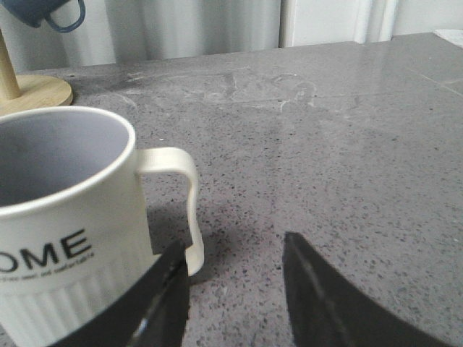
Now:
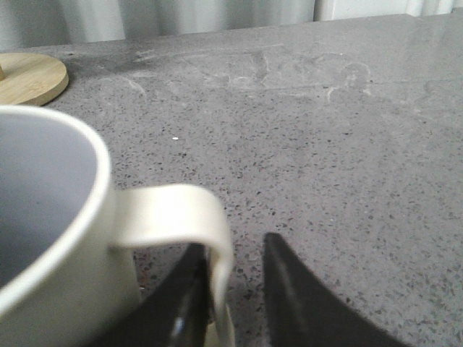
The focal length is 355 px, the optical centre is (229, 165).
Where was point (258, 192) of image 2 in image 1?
[222, 174]
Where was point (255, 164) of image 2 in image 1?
[221, 156]
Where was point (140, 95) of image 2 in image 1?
[132, 107]
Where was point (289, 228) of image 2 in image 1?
[242, 196]
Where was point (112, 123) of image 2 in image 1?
hidden
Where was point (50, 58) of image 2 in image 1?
[56, 79]
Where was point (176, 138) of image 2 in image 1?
[162, 139]
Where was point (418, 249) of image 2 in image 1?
[328, 205]
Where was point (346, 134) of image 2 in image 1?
[291, 135]
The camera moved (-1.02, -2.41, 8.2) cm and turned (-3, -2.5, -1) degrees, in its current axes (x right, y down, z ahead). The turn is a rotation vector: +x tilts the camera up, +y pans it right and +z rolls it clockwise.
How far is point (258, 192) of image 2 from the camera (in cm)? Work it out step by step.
Match in image 1: (222, 174)
Lens distortion: small
Without the rotation = (222, 174) rotated by (3, 2.5, 1) degrees = (238, 155)
Parallax in y = 155 - 192 = -37 px
Pixels from centre = 155 - 165 = -10 px
Depth = (focal length × move down - pixels from centre × move ahead) / parallax = (355 × (-2.41) - (-10) × 8.2) / (-37) = (-855.55 - (-82)) / (-37) = -773.55 / (-37) = 20.9 cm
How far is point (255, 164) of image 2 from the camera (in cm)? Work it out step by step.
Match in image 1: (221, 156)
Lens distortion: small
Without the rotation = (221, 156) rotated by (3, 2.5, 1) degrees = (237, 137)
Parallax in y = 137 - 164 = -27 px
Pixels from centre = 137 - 165 = -28 px
Depth = (focal length × move down - pixels from centre × move ahead) / parallax = (355 × (-2.41) - (-28) × 8.2) / (-27) = (-855.55 - (-229.6)) / (-27) = -625.95 / (-27) = 23.2 cm
